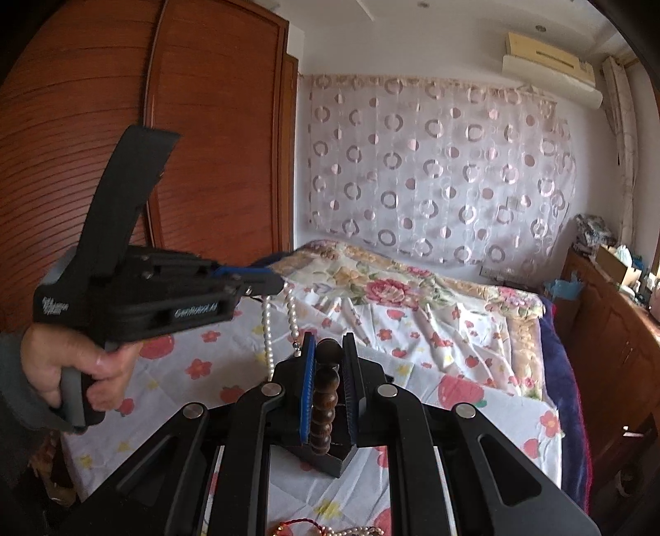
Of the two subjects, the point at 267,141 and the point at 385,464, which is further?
the point at 267,141

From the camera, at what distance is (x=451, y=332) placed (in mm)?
836

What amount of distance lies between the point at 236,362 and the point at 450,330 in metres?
0.768

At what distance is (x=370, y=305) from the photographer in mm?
995

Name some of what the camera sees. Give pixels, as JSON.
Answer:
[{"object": "box", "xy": [330, 455]}, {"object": "bracelet", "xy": [323, 395]}]

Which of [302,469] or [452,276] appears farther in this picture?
[452,276]

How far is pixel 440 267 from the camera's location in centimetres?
194.6

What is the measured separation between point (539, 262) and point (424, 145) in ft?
4.183

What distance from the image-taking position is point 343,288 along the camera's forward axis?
110.5 cm

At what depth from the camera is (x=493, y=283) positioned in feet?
5.722

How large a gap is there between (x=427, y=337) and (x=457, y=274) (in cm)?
132.4

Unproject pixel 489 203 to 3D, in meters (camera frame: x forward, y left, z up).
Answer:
(1.566, -1.202, 0.558)

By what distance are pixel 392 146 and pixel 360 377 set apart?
202.7 cm

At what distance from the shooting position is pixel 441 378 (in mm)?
338

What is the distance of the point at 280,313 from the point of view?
48.8cm

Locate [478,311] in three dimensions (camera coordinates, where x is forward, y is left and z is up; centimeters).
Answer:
(97.8, -66.1, -14.9)

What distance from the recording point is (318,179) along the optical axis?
7.007 ft

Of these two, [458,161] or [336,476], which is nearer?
[336,476]
